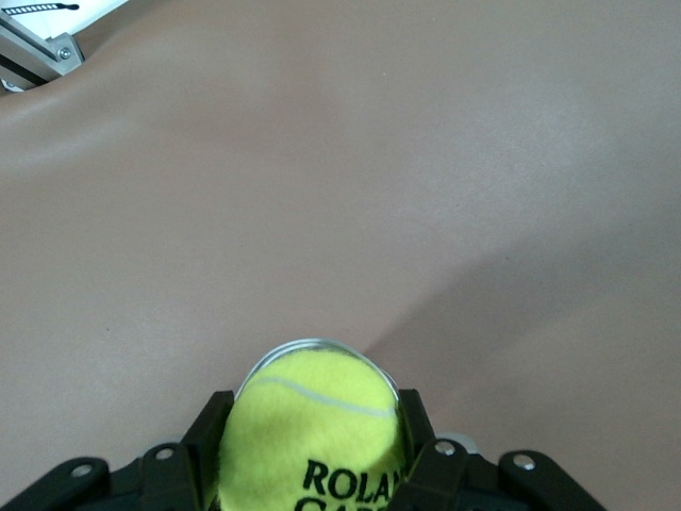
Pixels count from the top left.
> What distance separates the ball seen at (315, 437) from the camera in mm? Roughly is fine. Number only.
125
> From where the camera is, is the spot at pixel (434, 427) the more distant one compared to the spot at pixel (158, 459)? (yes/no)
yes
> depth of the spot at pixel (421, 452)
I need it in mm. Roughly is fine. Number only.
111
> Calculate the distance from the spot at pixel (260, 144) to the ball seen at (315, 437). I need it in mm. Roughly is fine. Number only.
309
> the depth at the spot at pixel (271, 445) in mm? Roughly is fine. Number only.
126
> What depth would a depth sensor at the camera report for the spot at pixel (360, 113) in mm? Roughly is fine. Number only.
377
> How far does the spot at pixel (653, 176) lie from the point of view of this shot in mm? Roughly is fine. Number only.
359
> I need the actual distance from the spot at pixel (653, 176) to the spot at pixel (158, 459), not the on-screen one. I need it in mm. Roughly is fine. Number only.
427
